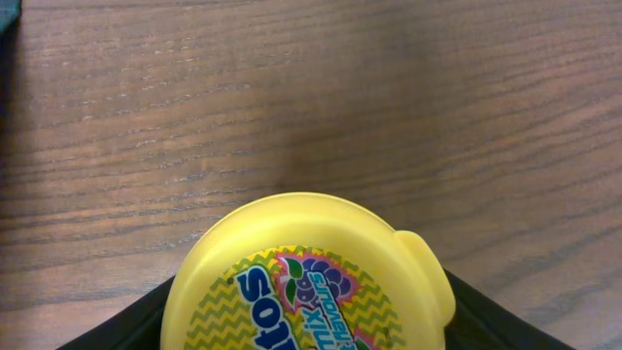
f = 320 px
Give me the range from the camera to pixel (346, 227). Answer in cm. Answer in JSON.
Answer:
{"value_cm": 6.3}
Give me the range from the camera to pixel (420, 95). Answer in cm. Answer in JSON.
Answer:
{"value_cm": 15.9}
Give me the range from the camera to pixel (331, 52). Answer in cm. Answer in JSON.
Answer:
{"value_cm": 16.2}
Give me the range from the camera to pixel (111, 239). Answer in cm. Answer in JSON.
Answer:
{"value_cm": 14.8}
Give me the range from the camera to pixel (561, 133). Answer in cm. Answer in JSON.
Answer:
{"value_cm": 15.6}
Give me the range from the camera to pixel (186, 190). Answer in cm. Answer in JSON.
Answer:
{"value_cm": 15.1}
